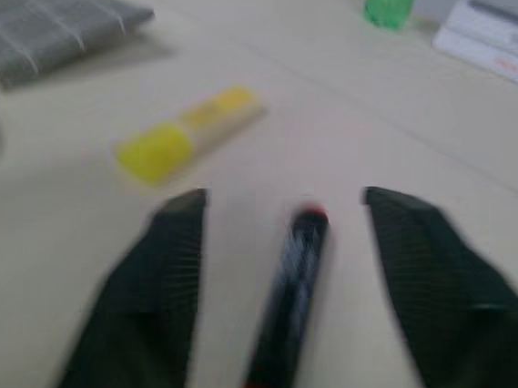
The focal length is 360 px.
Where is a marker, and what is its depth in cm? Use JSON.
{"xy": [298, 277], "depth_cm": 15.8}
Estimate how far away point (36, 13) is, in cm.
26.6
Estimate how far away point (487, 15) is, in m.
0.419
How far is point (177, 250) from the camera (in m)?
0.072
